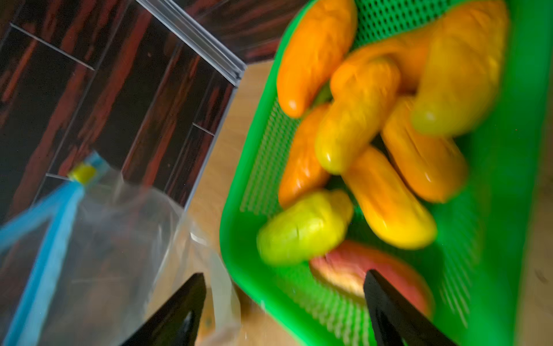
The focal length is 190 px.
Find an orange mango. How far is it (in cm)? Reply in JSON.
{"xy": [321, 40], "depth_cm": 23.0}
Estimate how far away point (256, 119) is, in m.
0.283
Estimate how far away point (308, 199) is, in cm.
18.6
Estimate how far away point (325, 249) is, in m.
0.192
